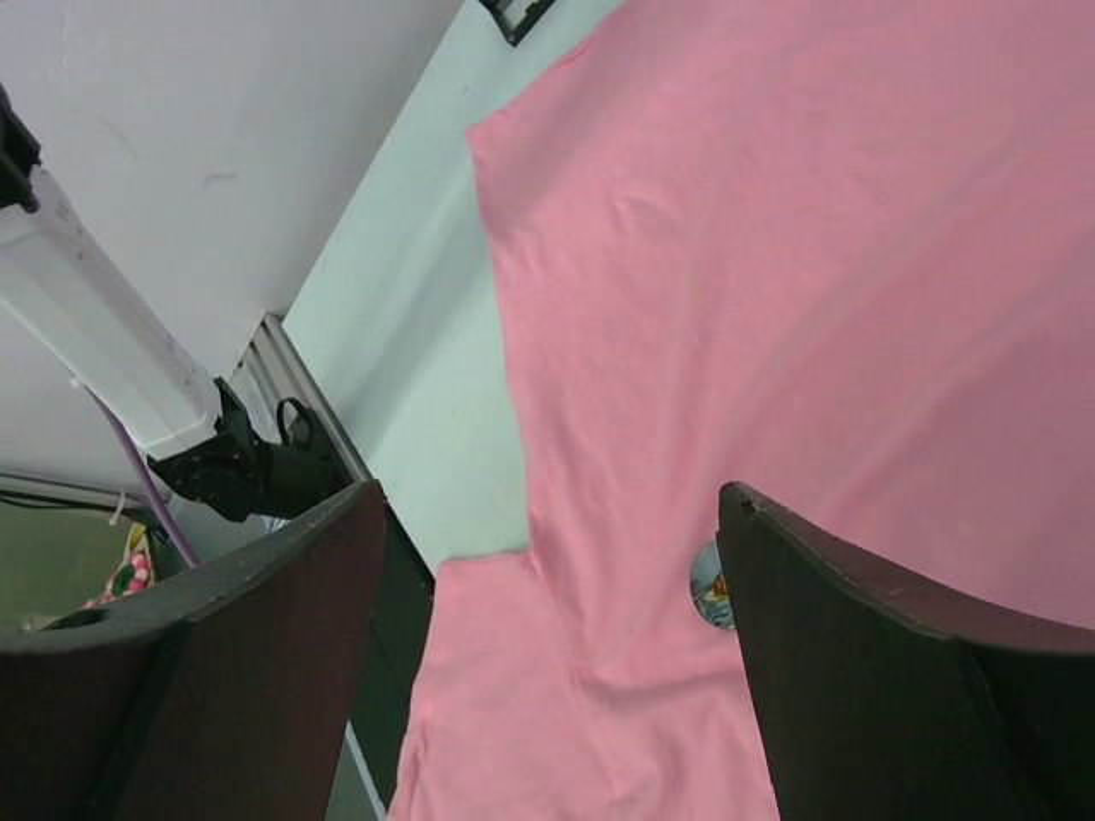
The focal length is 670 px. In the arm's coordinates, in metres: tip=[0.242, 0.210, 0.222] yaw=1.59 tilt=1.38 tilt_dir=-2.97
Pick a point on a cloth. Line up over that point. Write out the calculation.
Cloth: at (793, 238)
Going straight down, the gripper lands at: (848, 602)
Gap right in the image ≈ 0.008 m, after correcting for the viewing angle (in raw pixels, the point is left of the landing spot)
Gap up in the image ≈ 0.190 m
Image right, in the arm's axes = (cos(yaw), sin(yaw)) = (cos(1.59), sin(1.59)) = (-0.019, 1.000)
Image up, in the arm's axes = (-sin(yaw), cos(yaw)) = (-1.000, -0.019)
Move = gap right × image right + gap up × image up = 0.008 × (-0.019, 1.000) + 0.190 × (-1.000, -0.019) = (-0.190, 0.004) m
New position = tip + move = (0.242, 0.210) + (-0.190, 0.004) = (0.052, 0.214) m
Distance to move = √((-0.190)² + 0.004²) = 0.190 m
Lined up to begin with (within 0.02 m)? 0.190 ≥ 0.02, so no
